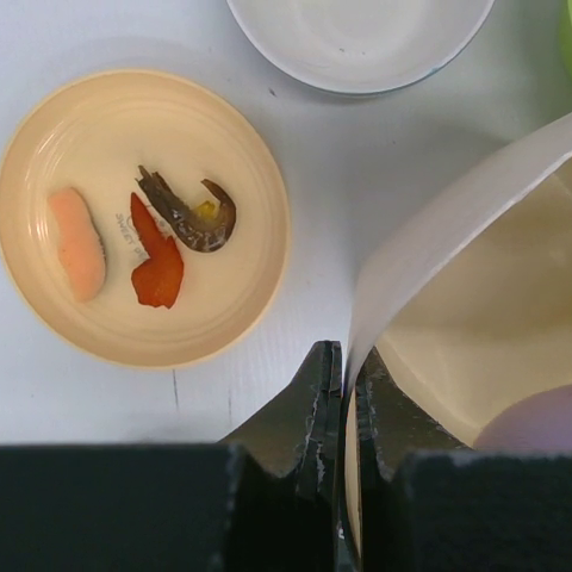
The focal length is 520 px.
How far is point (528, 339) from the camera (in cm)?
36.3
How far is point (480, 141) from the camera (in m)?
0.356
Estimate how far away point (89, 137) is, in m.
0.351
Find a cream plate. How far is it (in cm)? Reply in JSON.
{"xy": [132, 118], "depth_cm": 34.8}
